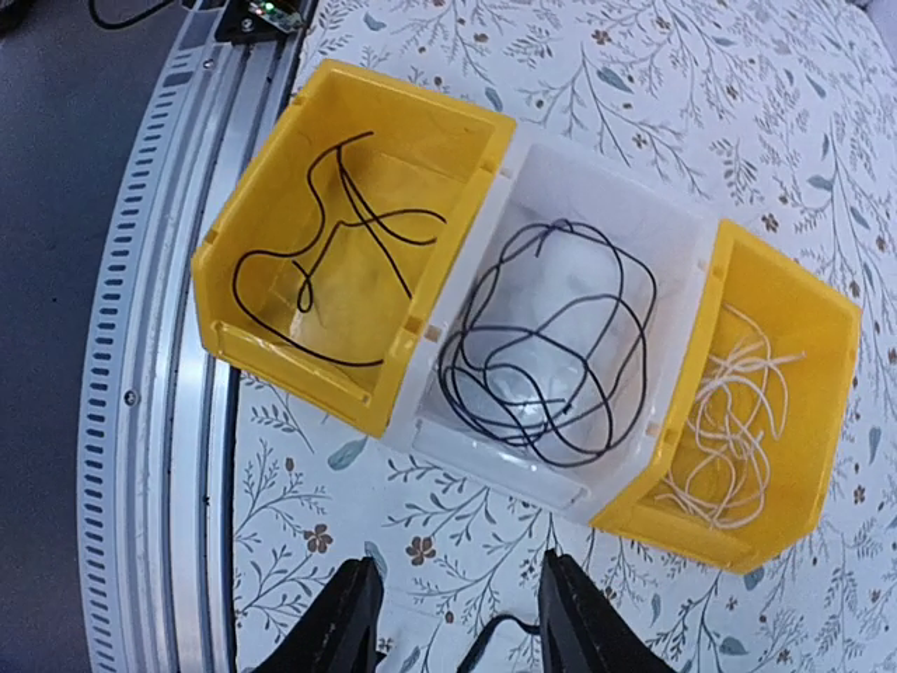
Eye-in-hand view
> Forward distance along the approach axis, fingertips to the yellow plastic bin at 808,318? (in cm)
About 16.1 centimetres
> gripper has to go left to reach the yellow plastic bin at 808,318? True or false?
False
